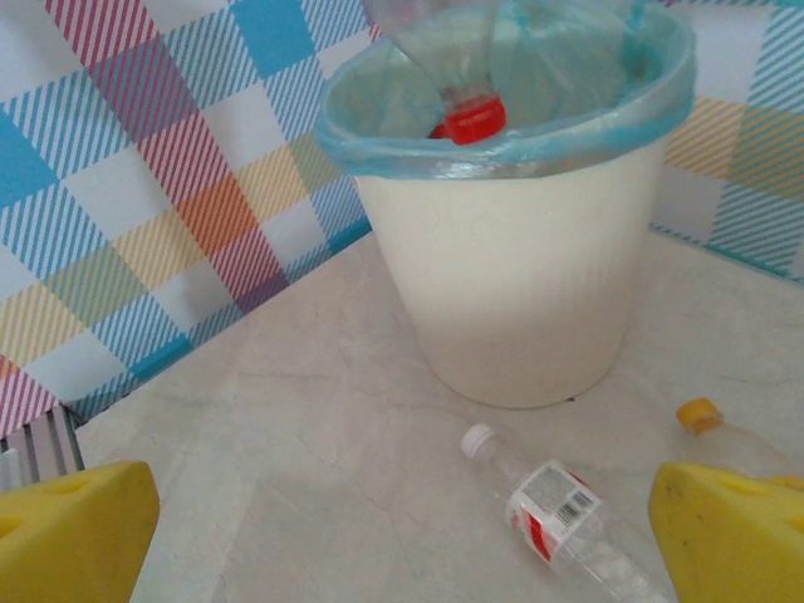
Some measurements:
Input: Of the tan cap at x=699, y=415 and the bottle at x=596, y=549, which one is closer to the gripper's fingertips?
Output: the bottle
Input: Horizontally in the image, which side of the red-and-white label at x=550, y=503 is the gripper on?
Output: left
